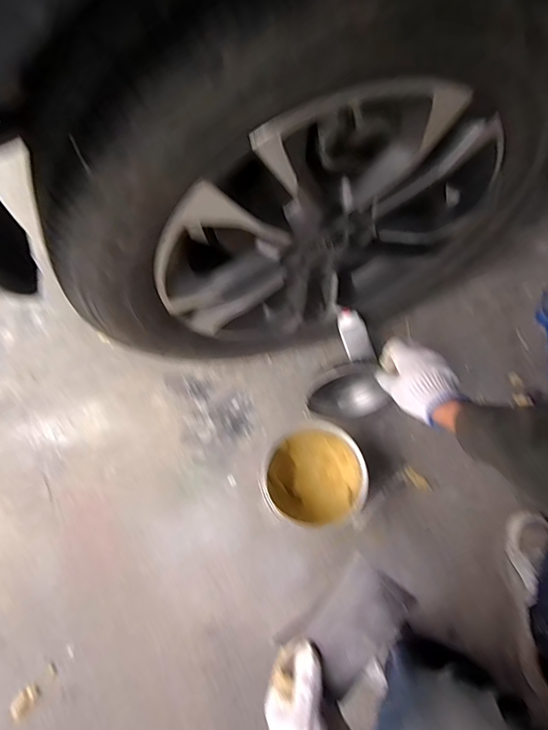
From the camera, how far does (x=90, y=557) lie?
0.755 meters

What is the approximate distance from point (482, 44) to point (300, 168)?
6.37 inches

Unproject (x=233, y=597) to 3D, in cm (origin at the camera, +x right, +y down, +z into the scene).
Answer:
(-6.7, 39.0, 72.2)

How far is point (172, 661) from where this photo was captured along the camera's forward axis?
0.699 meters

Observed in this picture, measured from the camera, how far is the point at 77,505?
78.4cm

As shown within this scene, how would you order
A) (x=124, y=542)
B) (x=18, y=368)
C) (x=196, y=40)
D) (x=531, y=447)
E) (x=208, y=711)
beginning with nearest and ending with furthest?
(x=196, y=40), (x=531, y=447), (x=208, y=711), (x=124, y=542), (x=18, y=368)

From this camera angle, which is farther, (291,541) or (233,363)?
(233,363)

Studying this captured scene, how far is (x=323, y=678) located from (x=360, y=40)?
0.543 meters

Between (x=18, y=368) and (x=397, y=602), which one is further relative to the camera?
(x=18, y=368)

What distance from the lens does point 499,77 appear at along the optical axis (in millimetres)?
367

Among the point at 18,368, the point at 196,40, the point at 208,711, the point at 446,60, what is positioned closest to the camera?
the point at 196,40

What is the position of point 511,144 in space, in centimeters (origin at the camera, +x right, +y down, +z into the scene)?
(25.5, -23.7, 46.5)

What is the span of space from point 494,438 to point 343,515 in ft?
1.154

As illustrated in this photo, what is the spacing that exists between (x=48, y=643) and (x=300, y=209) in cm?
78.0

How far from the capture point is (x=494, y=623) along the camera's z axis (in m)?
0.666

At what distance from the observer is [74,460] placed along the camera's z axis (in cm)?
80.9

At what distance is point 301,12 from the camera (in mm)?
269

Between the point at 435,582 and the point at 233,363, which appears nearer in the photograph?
the point at 435,582

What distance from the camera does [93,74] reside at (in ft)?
0.949

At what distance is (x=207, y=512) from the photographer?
2.515ft

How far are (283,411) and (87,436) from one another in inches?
14.76

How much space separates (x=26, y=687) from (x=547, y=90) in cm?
104.0

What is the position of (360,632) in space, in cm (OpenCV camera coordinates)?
(8.5, 26.4, 42.5)
